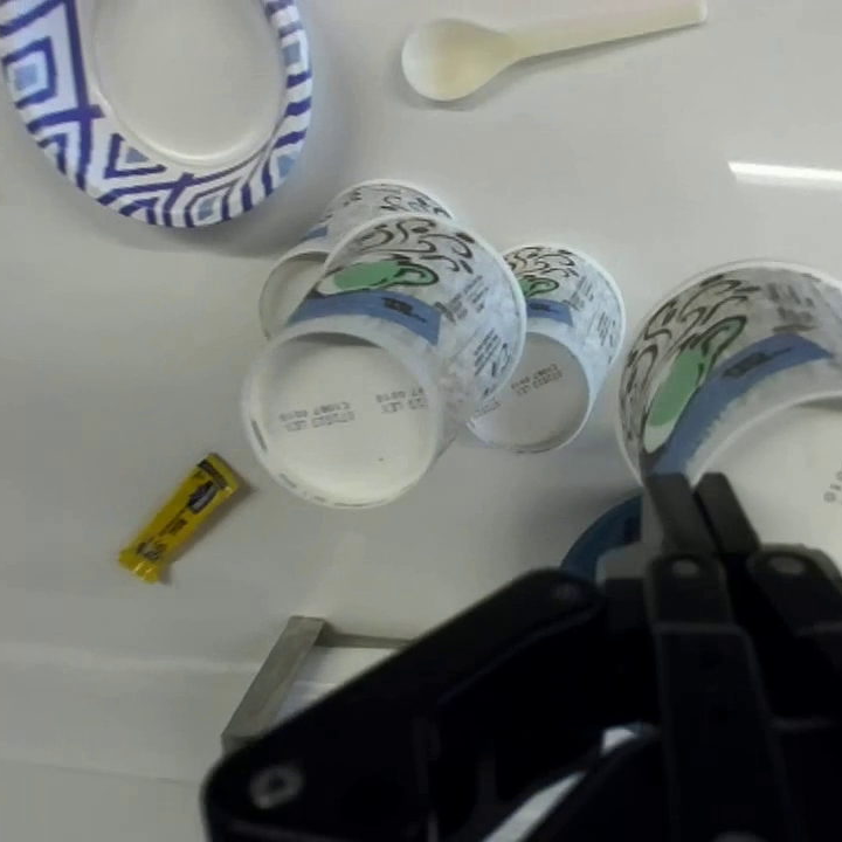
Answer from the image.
2.6 centimetres: is the cup located at (x=393, y=354) wider than that?
Yes.

Is the patterned plate nearer to the camera than the cup located at (x=393, y=354), or the other way round?
cup

